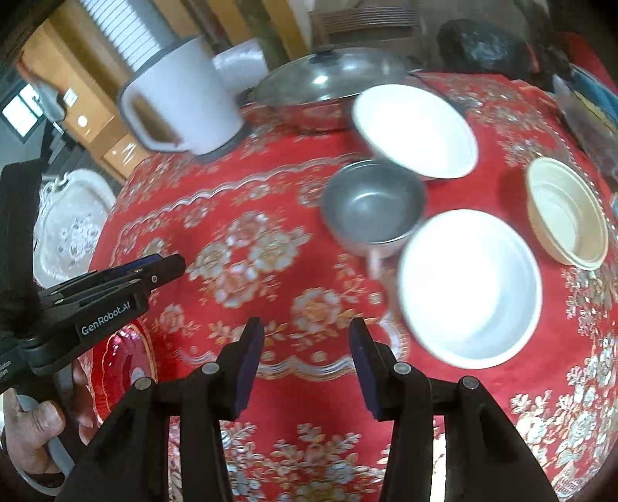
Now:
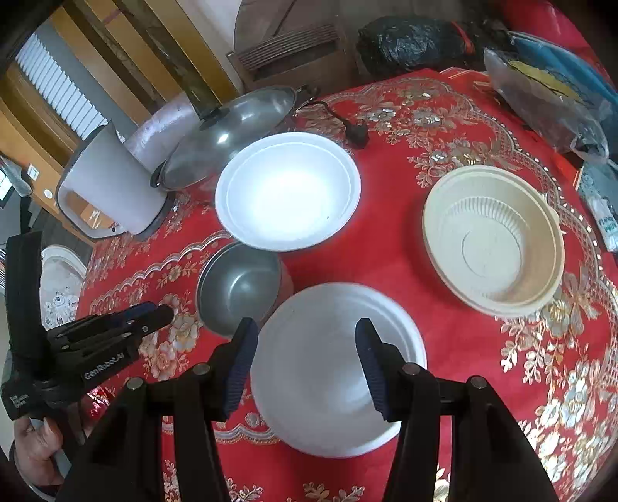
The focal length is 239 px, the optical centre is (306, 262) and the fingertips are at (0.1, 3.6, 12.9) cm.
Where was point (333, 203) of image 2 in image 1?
[455, 154]
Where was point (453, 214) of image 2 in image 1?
[538, 190]
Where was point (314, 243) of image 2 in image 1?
[450, 177]
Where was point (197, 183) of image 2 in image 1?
[302, 106]
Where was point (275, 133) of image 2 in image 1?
[398, 84]
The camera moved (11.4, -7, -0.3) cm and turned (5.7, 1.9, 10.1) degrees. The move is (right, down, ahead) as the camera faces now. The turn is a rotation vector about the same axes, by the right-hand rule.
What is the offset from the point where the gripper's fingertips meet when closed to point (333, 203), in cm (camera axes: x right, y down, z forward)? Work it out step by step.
Same point in image 1: (455, 154)
Lens distortion: too large to triangulate
Depth by eye ≈ 26.0 cm
Right of the camera ≈ 3.0 cm
Down from the camera ≈ -6.6 cm
From the fingertips = (right, down, depth) - fingertips = (3.0, -6.6, 26.0) - (0.1, 3.6, 12.9) = (2.9, -10.2, 13.1) cm
Between the fingers? no
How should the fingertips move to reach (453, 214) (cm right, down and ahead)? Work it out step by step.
Same point in image 1: (538, 190)
Lens distortion: too large to triangulate
Depth by eye ≈ 20.4 cm
Right of the camera ≈ 14.8 cm
Down from the camera ≈ -4.8 cm
From the fingertips = (right, down, depth) - fingertips = (14.8, -4.8, 20.4) - (0.1, 3.6, 12.9) = (14.7, -8.4, 7.5) cm
Between the fingers? no
